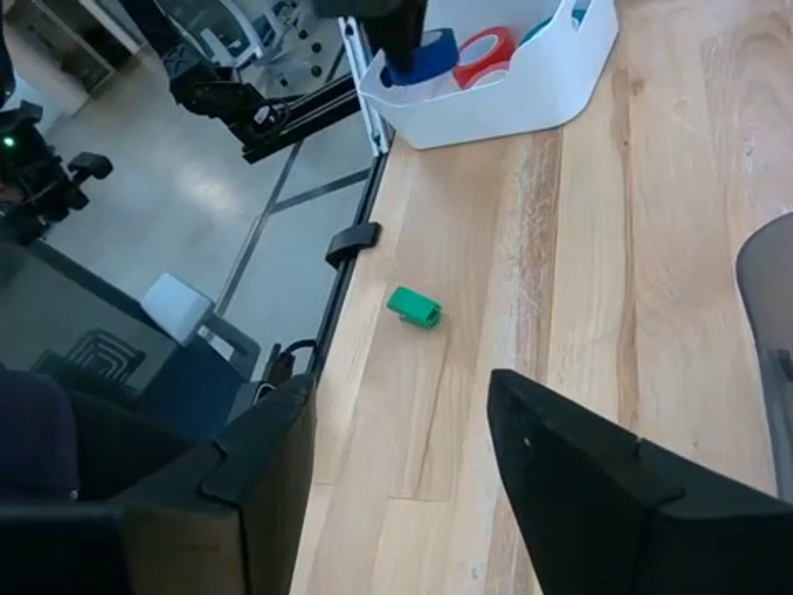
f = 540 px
How far past the fingertips, in the pointing direction, is the small green block in millimeters?
=> 257 mm
The gripper needs to line up with the small green block; what side-to-side move does that take in millimeters?
=> 38 mm right
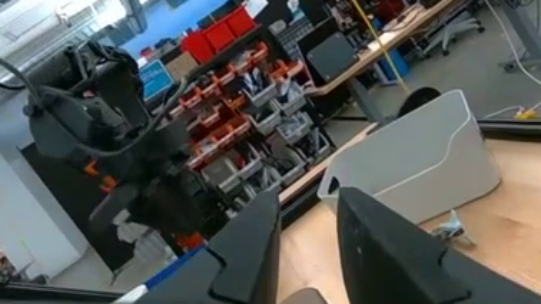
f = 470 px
How far past the fingertips, in the pointing direction, is the white bin at pixel (451,169) in millimeters?
=> 342 mm
The gripper needs to line up with the white bin at pixel (451,169); what side-to-side move does that take in millimeters?
=> 188 mm right
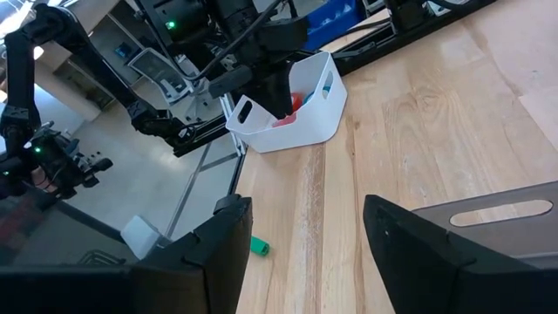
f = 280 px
How far past the fingertips, in the pointing direction, is the white container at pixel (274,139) in millimeters?
=> 374 mm
The gripper needs to line up with the white container; what side-to-side move does that take in millimeters?
=> 22 mm left
